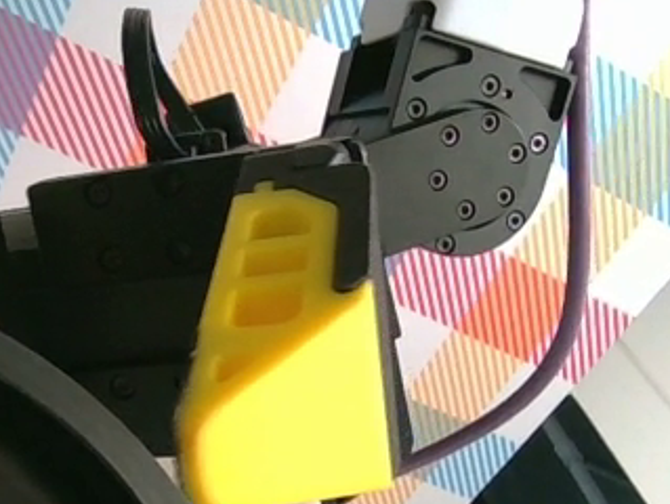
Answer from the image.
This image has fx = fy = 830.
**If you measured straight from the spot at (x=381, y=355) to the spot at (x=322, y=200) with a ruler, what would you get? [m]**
The spot at (x=381, y=355) and the spot at (x=322, y=200) sit about 0.032 meters from each other.

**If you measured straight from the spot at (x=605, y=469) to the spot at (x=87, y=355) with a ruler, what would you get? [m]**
The spot at (x=605, y=469) and the spot at (x=87, y=355) sit about 2.523 meters from each other.

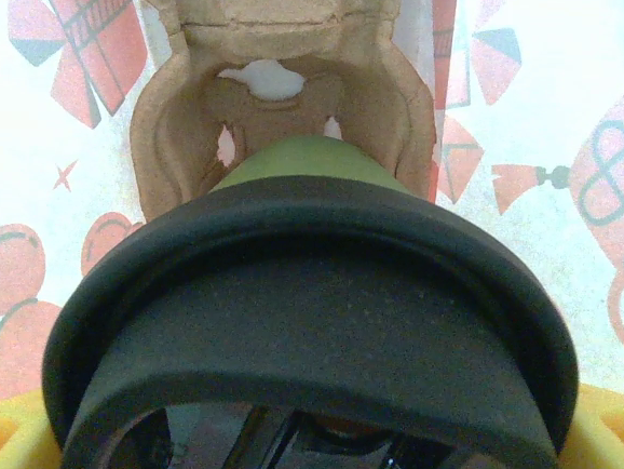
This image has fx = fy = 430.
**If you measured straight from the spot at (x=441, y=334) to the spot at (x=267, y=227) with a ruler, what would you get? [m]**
The spot at (x=441, y=334) and the spot at (x=267, y=227) sit about 0.028 meters from each other.

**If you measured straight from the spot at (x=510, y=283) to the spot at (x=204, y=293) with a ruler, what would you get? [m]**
The spot at (x=510, y=283) and the spot at (x=204, y=293) sit about 0.044 meters from each other.

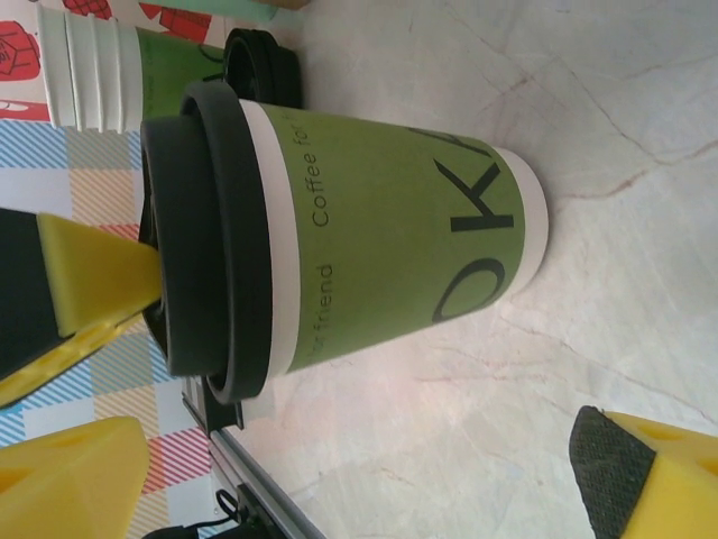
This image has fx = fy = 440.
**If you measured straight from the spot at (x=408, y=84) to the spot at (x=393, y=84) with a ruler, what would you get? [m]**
The spot at (x=408, y=84) and the spot at (x=393, y=84) sit about 0.013 meters from each other.

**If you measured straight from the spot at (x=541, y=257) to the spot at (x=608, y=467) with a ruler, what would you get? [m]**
The spot at (x=541, y=257) and the spot at (x=608, y=467) sit about 0.085 meters from each other.

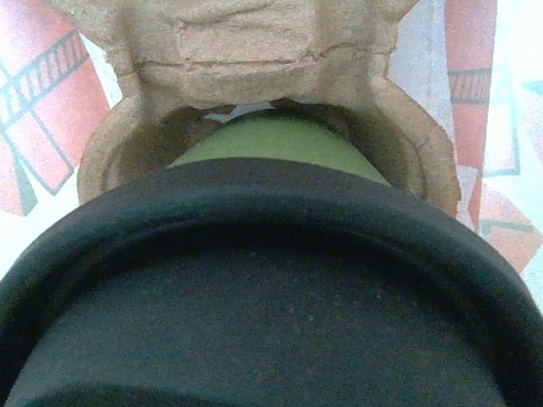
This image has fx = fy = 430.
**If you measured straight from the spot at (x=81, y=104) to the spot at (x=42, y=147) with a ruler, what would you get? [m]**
The spot at (x=81, y=104) and the spot at (x=42, y=147) sit about 0.024 meters from each other.

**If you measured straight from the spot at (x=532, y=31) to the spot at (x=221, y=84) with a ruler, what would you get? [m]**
The spot at (x=532, y=31) and the spot at (x=221, y=84) sit about 0.095 meters from each other.

